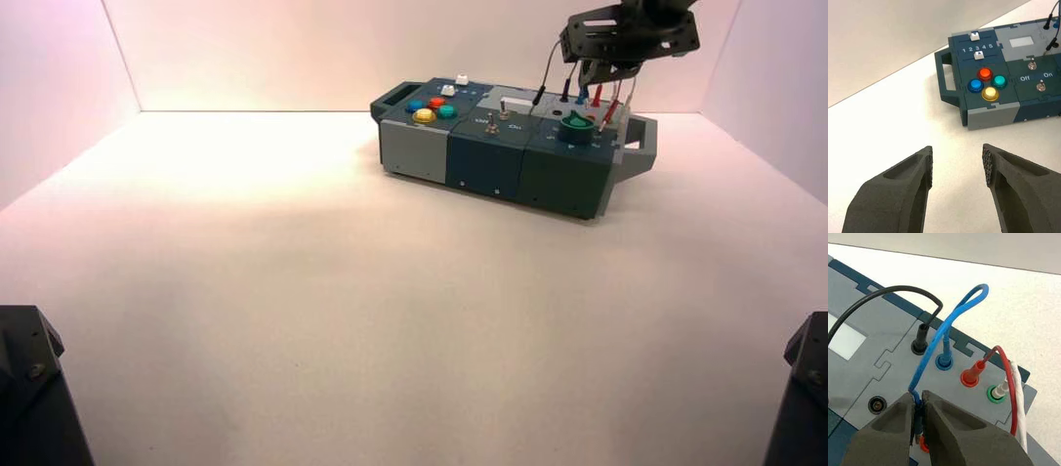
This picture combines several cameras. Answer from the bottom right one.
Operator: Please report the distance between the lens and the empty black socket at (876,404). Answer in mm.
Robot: 185 mm from the camera.
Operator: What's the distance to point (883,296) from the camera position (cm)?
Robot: The camera is 22.1 cm from point (883,296).
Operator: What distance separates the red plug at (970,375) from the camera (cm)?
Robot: 19.2 cm from the camera.
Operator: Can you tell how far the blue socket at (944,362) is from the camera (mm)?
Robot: Roughly 199 mm.
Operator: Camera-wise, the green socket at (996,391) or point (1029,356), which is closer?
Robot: The green socket at (996,391) is nearer.
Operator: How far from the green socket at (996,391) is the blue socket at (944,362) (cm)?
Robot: That's roughly 4.3 cm.
